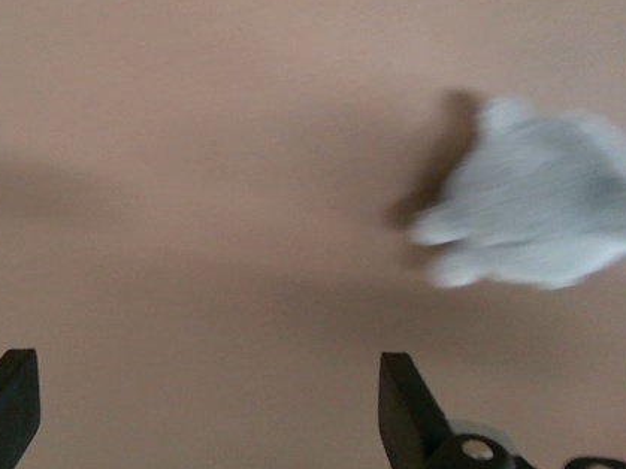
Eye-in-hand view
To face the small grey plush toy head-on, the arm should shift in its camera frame up.
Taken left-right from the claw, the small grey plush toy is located 0.164 meters right.
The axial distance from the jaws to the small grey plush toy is 0.129 meters.
